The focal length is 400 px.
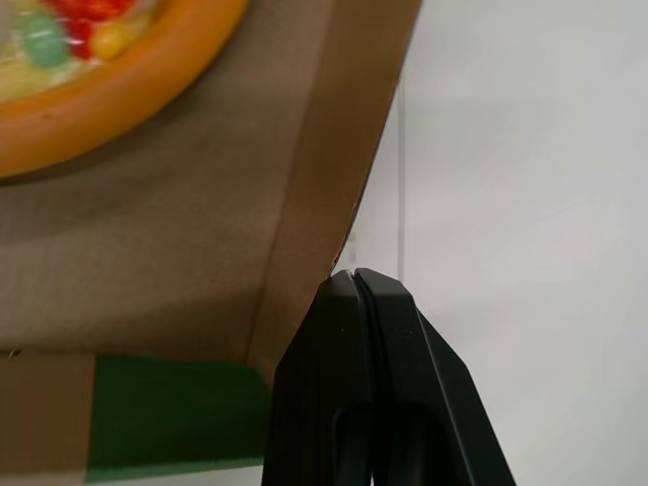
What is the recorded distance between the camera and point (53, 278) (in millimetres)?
104

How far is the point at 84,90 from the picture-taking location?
8.9 centimetres

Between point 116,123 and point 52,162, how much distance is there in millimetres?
17

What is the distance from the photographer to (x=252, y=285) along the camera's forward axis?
13.0cm

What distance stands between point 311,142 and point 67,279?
8.0cm

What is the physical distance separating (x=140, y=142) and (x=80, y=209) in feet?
0.08

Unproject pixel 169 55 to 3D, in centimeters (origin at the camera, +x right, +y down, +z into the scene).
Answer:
(-3.8, -4.5, 9.6)

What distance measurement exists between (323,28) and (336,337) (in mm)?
103

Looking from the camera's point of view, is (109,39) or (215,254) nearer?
(109,39)

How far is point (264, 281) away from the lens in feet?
0.43

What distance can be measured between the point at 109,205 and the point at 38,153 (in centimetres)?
2.3

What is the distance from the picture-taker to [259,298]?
0.430ft

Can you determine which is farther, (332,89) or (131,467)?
(332,89)

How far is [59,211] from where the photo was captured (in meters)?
0.10

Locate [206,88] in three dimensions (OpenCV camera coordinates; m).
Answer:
(-0.035, -0.045, 0.115)

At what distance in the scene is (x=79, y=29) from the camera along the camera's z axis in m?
0.09

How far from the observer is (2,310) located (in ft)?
0.33

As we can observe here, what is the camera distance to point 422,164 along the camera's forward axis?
6.52 inches

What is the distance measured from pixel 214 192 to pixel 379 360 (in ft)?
0.26

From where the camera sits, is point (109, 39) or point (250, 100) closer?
point (109, 39)

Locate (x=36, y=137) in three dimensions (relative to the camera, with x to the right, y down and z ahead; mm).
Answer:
(-63, -23, 86)
